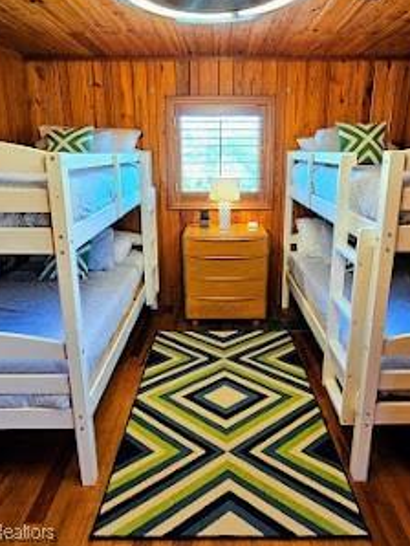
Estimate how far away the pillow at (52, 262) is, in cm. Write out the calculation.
Opposite edges: (38, 273), (94, 269)
Physical span ≈ 34.0 cm
Span in pixels = √((94 − 38)² + (273 − 269)²) = 56 px
Focal length ≈ 380 px
Depth = focal length × physical span / span in pixels = 380 × 34.0 / 56 = 230.7 cm
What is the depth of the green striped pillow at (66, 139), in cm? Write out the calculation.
Opposite edges: (39, 140), (92, 139)
Physical span ≈ 36.4 cm
Span in pixels = √((92 − 39)² + (140 − 139)²) = 53 px
Depth = focal length × physical span / span in pixels = 380 × 36.4 / 53 = 261.0 cm
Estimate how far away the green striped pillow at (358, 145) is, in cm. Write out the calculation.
Opposite edges: (335, 127), (387, 127)
Physical span ≈ 33.1 cm
Span in pixels = 387 − 335 = 52 px
Depth = focal length × physical span / span in pixels = 380 × 33.1 / 52 = 241.9 cm
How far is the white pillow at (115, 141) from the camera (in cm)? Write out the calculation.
Opposite edges: (91, 140), (139, 140)
Physical span ≈ 35.1 cm
Span in pixels = 139 − 91 = 48 px
Depth = focal length × physical span / span in pixels = 380 × 35.1 / 48 = 277.9 cm
